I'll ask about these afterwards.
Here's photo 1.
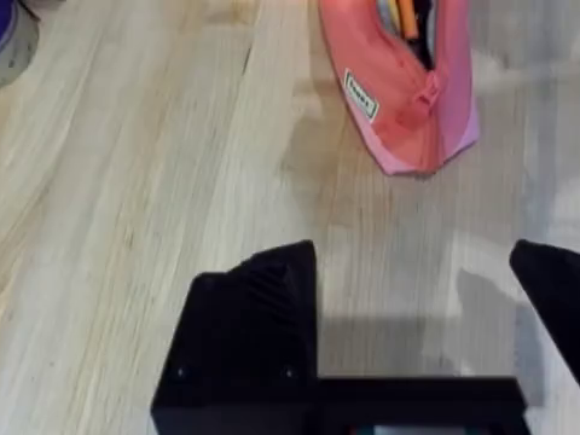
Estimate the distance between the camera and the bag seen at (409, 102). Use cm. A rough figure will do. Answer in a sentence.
The camera is 26 cm from the bag seen at (409, 102).
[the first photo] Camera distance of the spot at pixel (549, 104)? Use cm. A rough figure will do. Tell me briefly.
About 33 cm.
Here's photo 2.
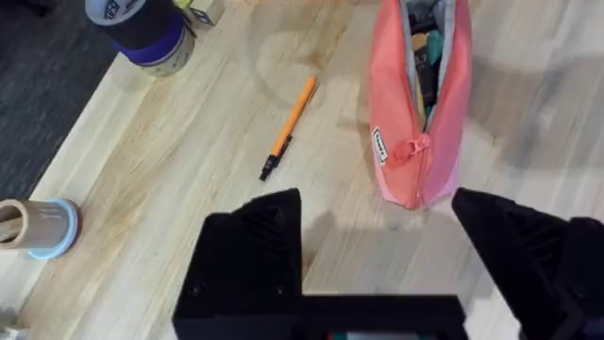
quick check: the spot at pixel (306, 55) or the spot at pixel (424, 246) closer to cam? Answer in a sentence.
The closer one is the spot at pixel (424, 246).
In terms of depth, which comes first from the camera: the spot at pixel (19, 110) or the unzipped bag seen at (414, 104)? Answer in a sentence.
That's the unzipped bag seen at (414, 104).
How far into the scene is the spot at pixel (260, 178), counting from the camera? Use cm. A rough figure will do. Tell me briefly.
Maybe 41 cm.
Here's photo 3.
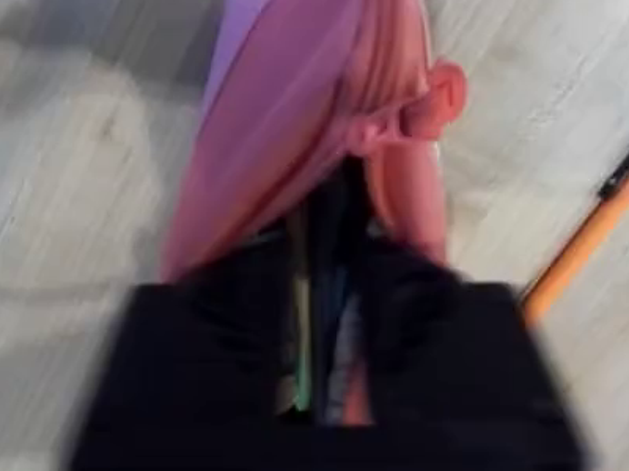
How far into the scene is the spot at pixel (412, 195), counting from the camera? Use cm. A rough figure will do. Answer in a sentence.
That's 18 cm.
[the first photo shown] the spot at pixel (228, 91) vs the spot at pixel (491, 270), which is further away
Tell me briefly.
Probably the spot at pixel (228, 91).
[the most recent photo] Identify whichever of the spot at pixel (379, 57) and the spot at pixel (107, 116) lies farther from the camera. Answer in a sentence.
The spot at pixel (107, 116), it's more distant.
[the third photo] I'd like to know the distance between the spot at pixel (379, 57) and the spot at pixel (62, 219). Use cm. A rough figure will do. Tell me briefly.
Close to 15 cm.
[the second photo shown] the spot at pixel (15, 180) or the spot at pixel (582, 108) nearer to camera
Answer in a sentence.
Pretty sure it's the spot at pixel (582, 108).
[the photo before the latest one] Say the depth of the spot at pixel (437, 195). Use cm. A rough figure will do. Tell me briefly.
Around 34 cm.
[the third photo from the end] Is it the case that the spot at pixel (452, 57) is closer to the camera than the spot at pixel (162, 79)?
yes
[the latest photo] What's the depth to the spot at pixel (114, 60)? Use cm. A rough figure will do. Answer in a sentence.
Its depth is about 22 cm.
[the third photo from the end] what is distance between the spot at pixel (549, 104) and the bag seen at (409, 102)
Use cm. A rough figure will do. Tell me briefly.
Roughly 14 cm.
